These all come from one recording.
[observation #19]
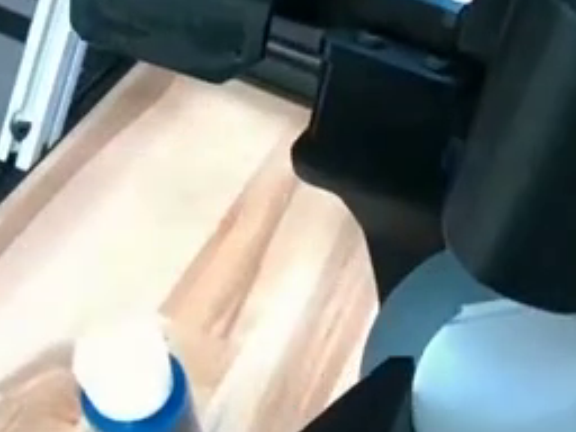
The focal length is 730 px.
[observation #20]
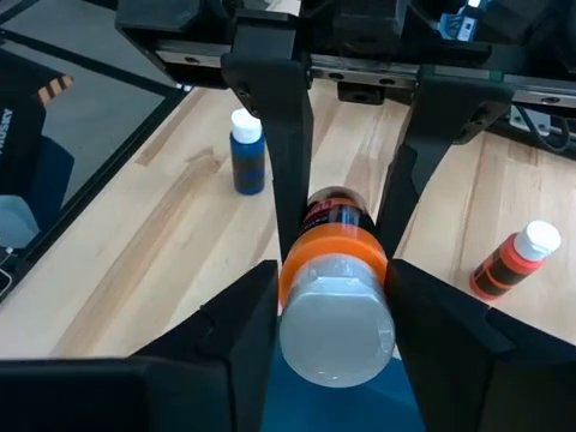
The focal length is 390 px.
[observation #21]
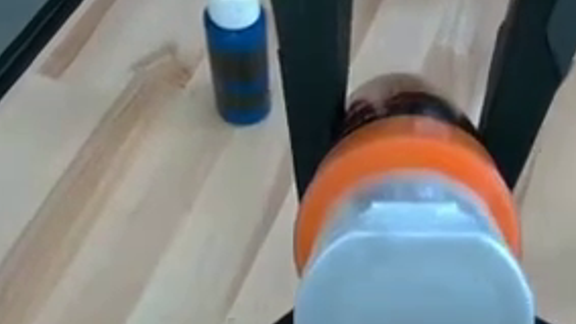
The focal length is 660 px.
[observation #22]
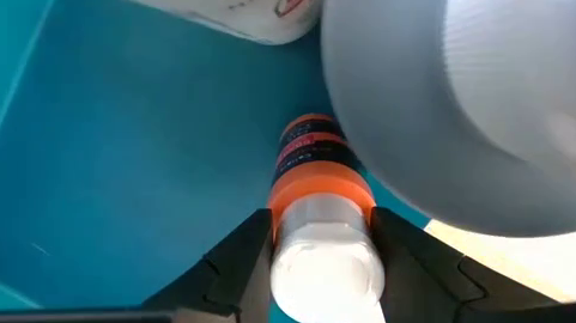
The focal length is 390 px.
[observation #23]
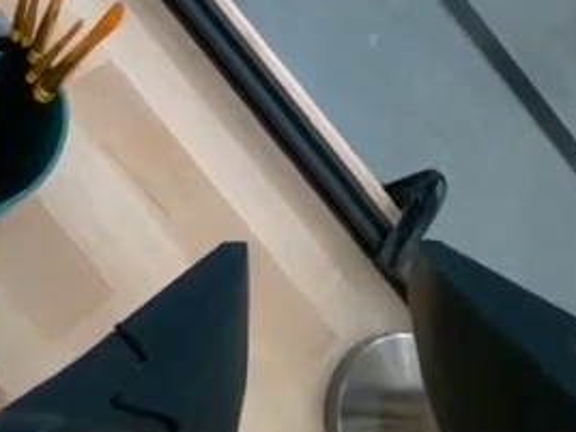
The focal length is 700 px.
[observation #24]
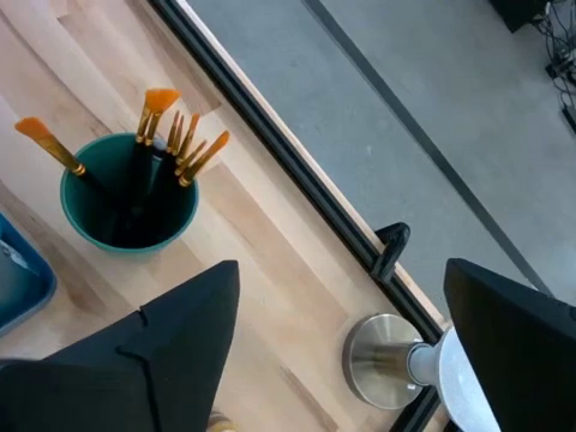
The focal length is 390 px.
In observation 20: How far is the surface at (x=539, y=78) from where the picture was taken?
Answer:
13.1 cm
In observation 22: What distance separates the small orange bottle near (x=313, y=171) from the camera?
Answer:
11.1 cm
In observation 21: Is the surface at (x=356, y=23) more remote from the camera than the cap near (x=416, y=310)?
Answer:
yes
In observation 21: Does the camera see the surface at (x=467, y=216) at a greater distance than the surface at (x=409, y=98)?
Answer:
no
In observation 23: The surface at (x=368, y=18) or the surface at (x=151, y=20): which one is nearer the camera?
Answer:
the surface at (x=151, y=20)
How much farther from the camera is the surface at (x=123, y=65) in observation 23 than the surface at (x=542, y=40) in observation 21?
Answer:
30.3 cm
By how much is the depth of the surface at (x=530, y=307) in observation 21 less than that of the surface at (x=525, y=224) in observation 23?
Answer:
158.6 cm
